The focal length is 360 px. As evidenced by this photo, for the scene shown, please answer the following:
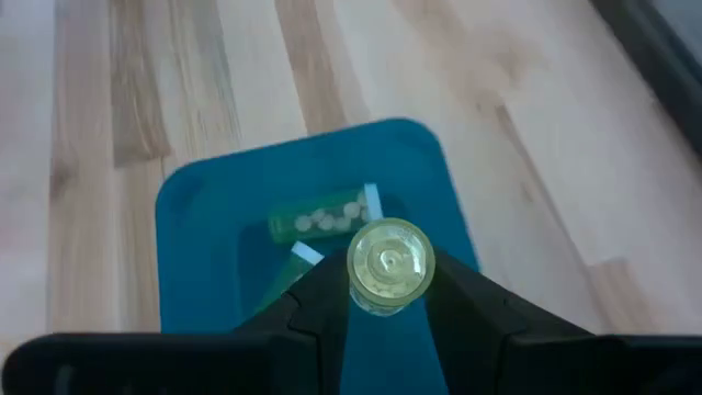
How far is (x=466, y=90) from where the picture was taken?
0.795ft

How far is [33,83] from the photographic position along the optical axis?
26.6 cm

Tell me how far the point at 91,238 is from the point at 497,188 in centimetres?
25.4

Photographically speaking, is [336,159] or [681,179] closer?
[336,159]

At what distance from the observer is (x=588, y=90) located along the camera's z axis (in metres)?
0.236

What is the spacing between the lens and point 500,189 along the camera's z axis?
0.217m

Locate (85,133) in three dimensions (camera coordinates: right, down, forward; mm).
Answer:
(-188, -47, 248)

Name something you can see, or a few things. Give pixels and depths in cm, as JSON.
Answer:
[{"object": "green pill bottle", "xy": [318, 226], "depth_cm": 19.9}, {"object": "pale yellow pill bottle", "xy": [391, 264], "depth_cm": 9.2}]

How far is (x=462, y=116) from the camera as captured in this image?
235 millimetres

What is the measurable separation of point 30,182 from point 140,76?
10.3cm

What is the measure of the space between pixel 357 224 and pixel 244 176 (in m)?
0.065

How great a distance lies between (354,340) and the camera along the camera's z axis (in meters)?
0.192

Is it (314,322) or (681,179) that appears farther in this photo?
(681,179)

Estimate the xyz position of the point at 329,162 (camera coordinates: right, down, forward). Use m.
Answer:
(-0.011, -0.018, 0.175)

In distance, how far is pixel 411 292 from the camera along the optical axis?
9.0 centimetres

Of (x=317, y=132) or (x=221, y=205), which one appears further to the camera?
(x=317, y=132)

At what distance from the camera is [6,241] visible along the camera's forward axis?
0.223m

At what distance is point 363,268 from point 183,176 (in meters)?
0.106
